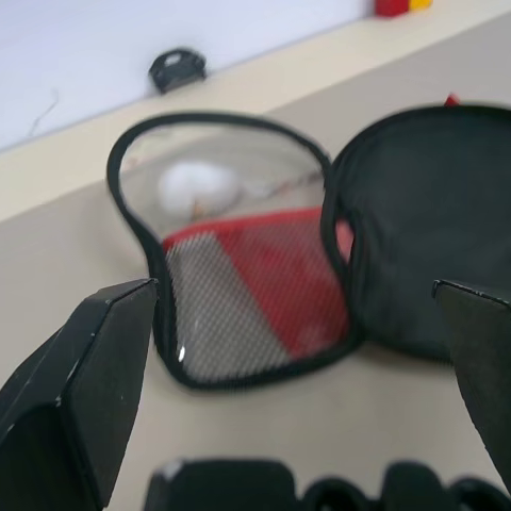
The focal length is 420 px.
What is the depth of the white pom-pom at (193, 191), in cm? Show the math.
Physical size ≈ 6.0 cm
Endpoints: (158, 191), (241, 191)
Size in the image = 241 − 158 = 83 px
Depth = focal length × physical size / size in the image = 420 × 6.0 / 83 = 30.4 cm
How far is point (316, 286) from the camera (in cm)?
24.2
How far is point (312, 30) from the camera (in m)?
0.592
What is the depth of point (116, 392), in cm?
7.4
